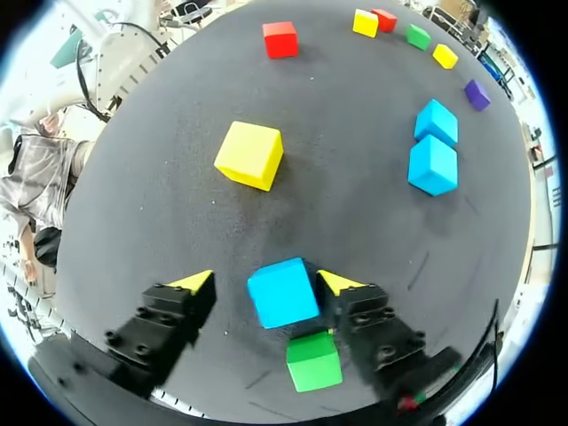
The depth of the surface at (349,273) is 4.3 in.
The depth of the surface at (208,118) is 5.5 in.
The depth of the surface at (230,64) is 5.9 in.
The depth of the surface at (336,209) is 4.6 in.
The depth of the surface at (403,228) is 4.2 in.
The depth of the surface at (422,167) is 3.7 in.
